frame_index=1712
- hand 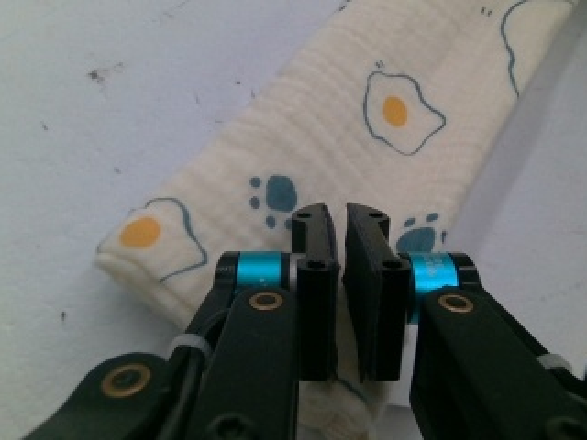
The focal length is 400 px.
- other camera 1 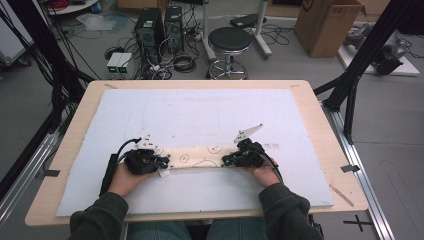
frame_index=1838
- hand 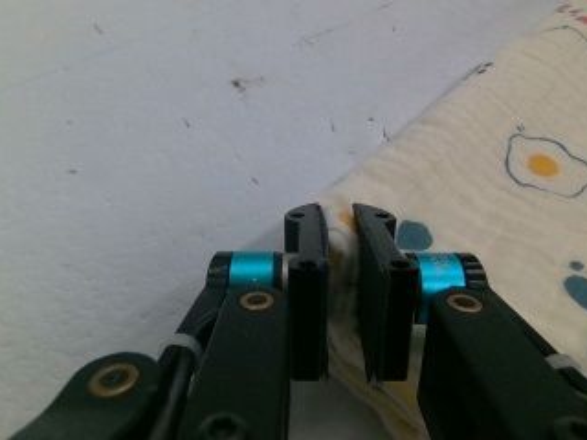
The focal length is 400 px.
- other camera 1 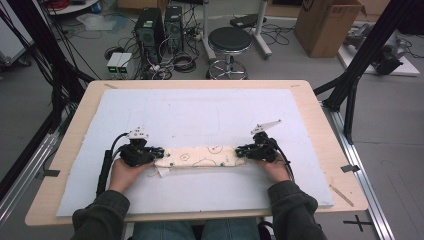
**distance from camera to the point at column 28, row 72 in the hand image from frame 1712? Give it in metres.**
0.147

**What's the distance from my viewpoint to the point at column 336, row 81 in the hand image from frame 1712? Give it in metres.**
0.121

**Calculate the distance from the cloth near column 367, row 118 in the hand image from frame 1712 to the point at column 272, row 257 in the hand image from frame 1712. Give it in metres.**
0.061

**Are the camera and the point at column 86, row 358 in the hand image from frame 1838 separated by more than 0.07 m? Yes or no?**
yes

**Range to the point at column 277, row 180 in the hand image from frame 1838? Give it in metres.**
0.133

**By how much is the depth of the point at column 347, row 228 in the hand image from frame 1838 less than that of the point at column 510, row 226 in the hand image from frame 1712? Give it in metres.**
0.034

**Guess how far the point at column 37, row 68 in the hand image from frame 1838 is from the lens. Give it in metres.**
0.138

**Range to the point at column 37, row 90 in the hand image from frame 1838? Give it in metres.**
0.133

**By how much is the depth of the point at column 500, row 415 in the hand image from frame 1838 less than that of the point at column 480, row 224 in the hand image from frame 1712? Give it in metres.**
0.086

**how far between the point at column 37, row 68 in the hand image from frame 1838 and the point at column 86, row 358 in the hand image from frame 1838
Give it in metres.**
0.103

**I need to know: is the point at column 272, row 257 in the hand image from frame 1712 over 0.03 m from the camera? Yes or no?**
yes

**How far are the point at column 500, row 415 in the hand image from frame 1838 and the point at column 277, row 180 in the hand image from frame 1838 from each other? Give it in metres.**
0.097

